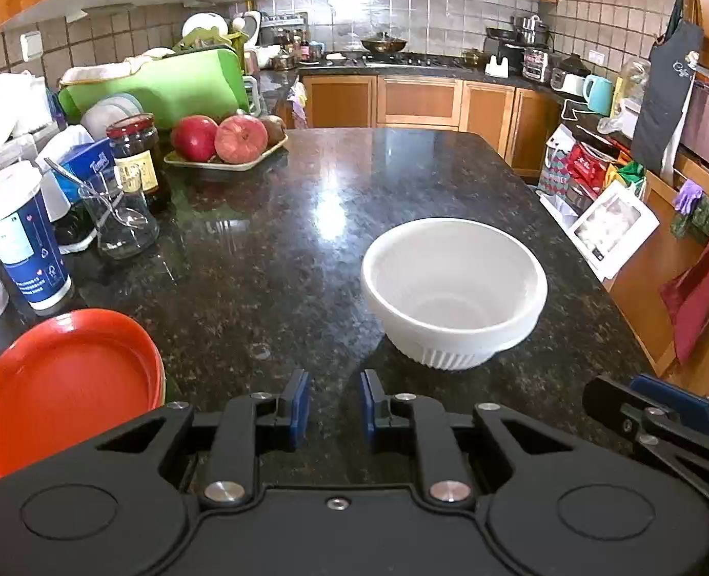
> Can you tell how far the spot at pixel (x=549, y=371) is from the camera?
28.6 centimetres
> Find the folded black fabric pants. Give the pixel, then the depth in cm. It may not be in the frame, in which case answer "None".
None
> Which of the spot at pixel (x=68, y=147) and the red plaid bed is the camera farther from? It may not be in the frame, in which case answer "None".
None
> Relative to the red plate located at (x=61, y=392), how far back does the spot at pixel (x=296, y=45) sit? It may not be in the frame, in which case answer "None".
215.6 centimetres
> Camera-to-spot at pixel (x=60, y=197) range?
36.4 centimetres
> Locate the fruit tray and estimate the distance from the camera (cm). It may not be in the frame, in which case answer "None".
(x=226, y=166), 55.6 centimetres
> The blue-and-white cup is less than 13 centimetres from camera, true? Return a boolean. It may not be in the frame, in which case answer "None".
False
